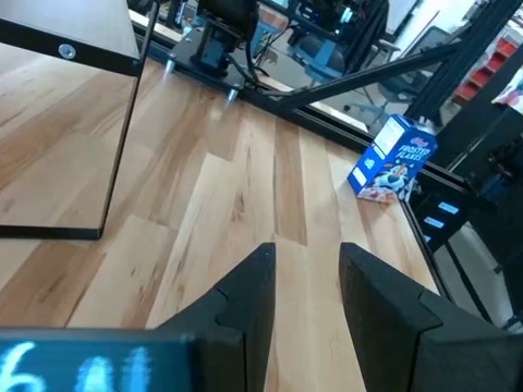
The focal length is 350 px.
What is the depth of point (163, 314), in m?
0.249
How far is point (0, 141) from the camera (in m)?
0.298
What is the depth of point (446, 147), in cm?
349.7
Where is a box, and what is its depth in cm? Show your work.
Position in the image: (402, 147)
Opposite edges: (367, 198), (418, 123)
Size in pixels = √((418 - 367)² + (198 - 123)²) = 91 px
Real size ≈ 12.8 cm
Depth = focal length × real size / size in pixels = 350 × 12.8 / 91 = 49.2 cm
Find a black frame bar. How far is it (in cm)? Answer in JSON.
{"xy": [17, 41], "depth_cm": 16.4}
